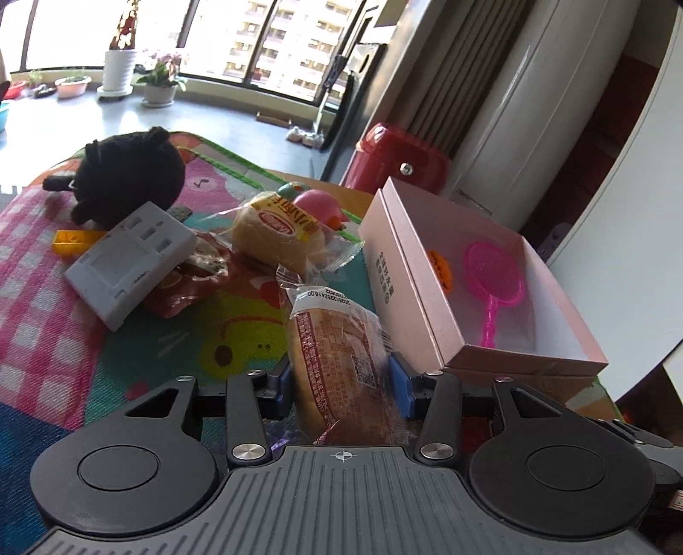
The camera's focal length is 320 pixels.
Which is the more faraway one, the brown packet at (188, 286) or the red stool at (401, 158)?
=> red stool
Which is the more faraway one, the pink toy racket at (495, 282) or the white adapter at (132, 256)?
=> pink toy racket
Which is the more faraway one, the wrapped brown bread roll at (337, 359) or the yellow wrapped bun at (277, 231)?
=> yellow wrapped bun
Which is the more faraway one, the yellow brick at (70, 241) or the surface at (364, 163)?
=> surface at (364, 163)
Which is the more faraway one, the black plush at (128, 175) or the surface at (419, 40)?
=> surface at (419, 40)
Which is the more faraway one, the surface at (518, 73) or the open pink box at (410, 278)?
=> surface at (518, 73)
